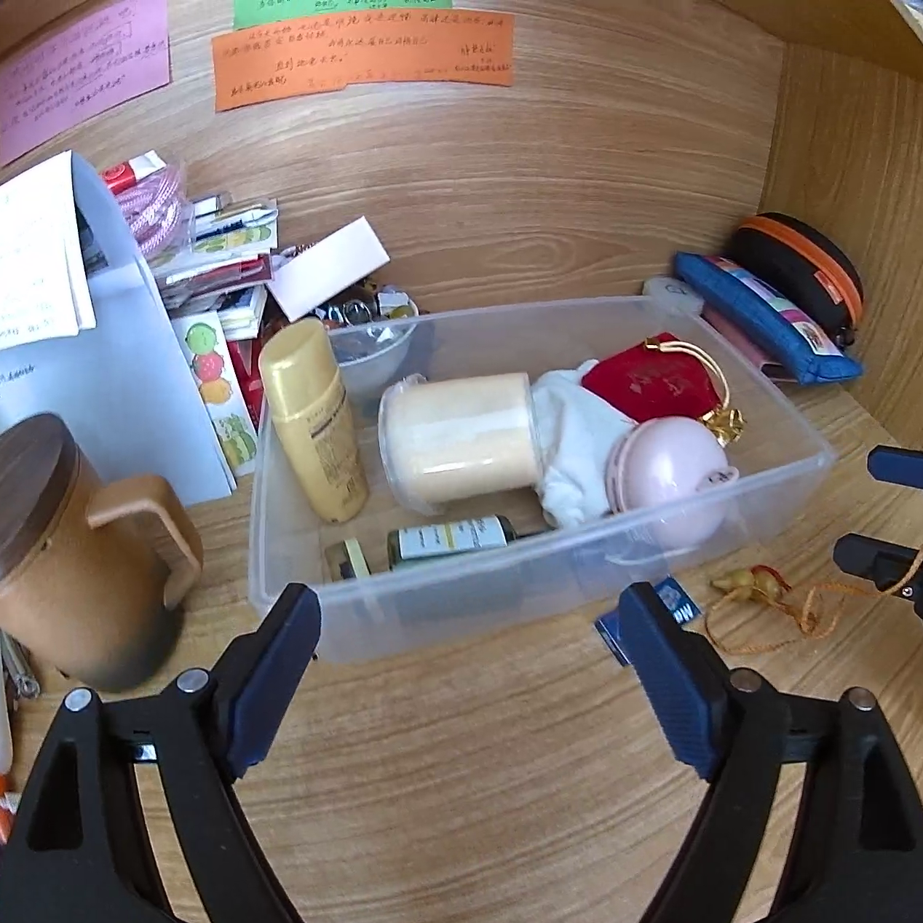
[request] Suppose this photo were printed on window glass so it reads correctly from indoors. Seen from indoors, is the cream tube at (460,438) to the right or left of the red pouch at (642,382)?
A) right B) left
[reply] B
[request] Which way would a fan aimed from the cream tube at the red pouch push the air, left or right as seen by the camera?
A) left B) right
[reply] B
